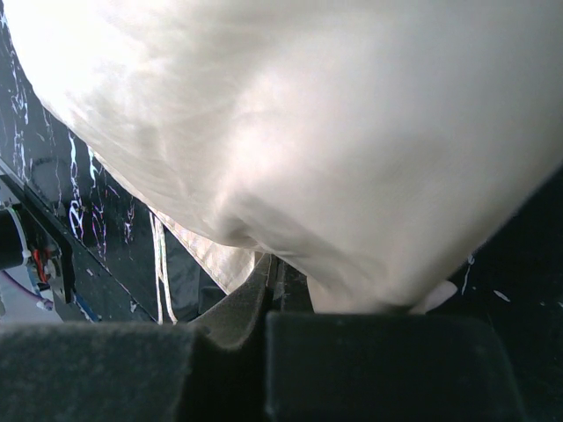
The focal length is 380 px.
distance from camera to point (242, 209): 108 millimeters
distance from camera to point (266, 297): 96 millimeters
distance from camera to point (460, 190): 81 millimeters
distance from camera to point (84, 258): 330 millimeters
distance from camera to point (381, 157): 84 millimeters
